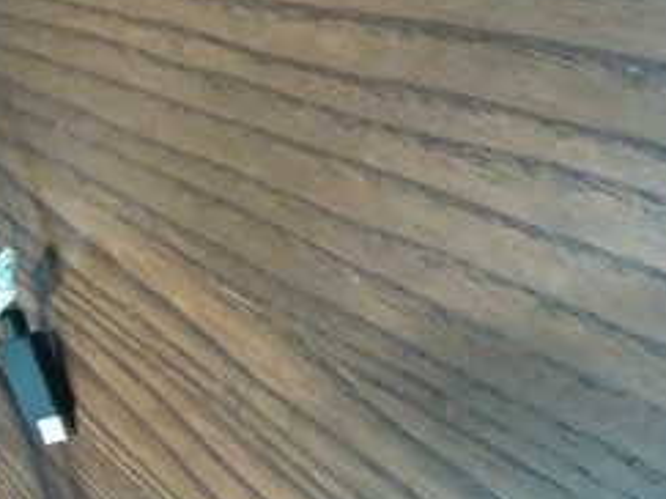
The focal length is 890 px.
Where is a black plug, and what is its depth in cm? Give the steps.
Position in the image: (34, 357)
Edge pixels: (13, 308), (61, 440)
Size in the image = sqrt((61 - 13)^2 + (440 - 308)^2) = 140 px
Actual size ≈ 3.4 cm
Depth = focal length * actual size / size in the image = 890 * 3.4 / 140 = 21.6 cm
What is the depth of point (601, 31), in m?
0.116
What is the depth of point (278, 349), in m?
0.165
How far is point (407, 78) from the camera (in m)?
0.137
